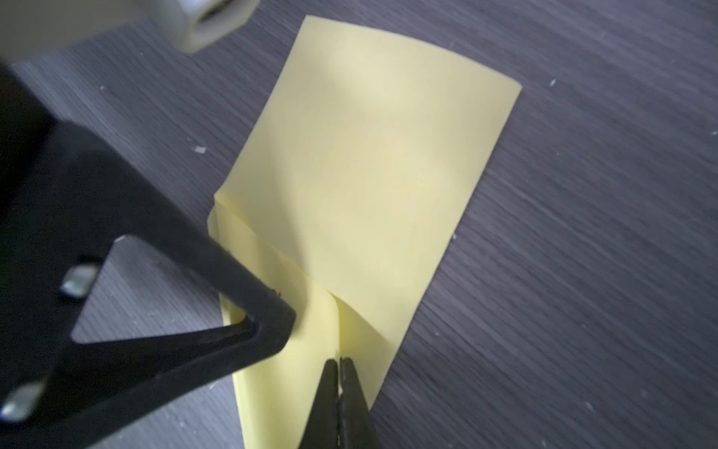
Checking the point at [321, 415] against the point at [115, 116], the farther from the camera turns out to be the point at [115, 116].
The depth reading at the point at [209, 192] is 12 centimeters.
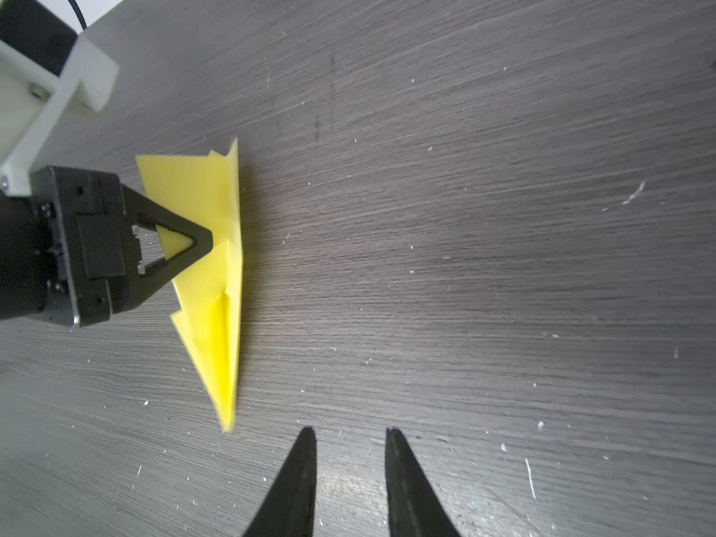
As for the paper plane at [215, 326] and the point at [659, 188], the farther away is the paper plane at [215, 326].
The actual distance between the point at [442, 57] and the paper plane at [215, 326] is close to 24 centimeters.
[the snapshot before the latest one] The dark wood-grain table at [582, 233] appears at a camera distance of 9 centimeters.
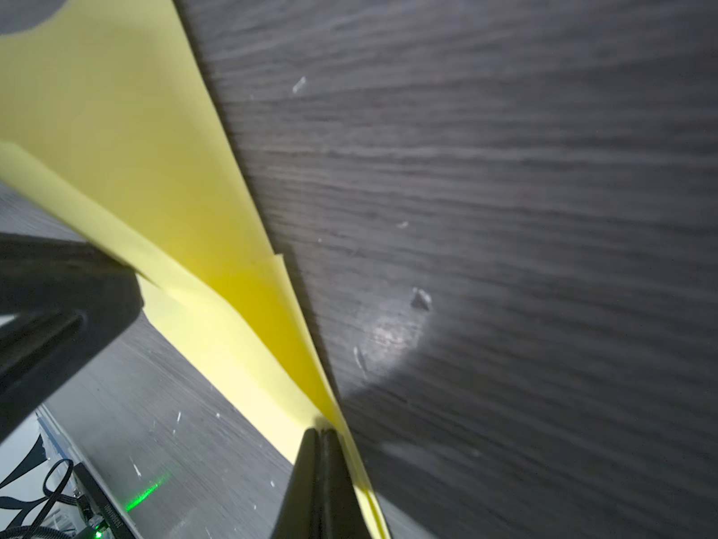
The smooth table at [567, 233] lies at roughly 5 centimeters from the camera.
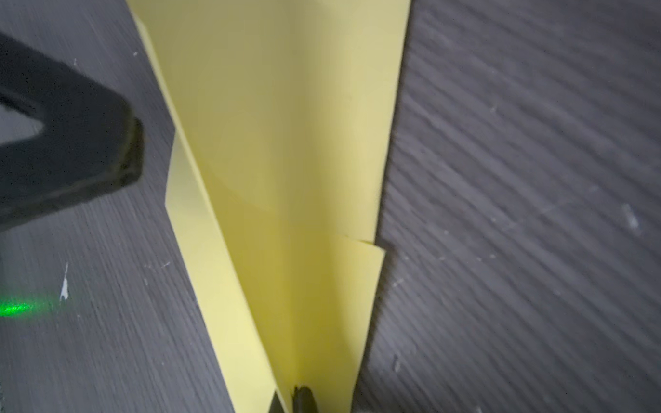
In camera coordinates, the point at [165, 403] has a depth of 12 centimeters.
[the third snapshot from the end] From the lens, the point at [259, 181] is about 24 centimeters away.
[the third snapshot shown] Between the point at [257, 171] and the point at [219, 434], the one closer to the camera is the point at [257, 171].
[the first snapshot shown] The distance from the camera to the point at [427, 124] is 10 centimeters.
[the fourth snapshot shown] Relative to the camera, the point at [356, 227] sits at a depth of 9 centimeters.
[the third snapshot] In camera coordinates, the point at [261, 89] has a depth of 7 centimeters.
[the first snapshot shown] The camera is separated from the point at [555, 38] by 10 centimeters.
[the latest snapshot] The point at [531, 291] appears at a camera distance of 8 centimeters.
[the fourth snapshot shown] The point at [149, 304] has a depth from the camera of 13 centimeters.
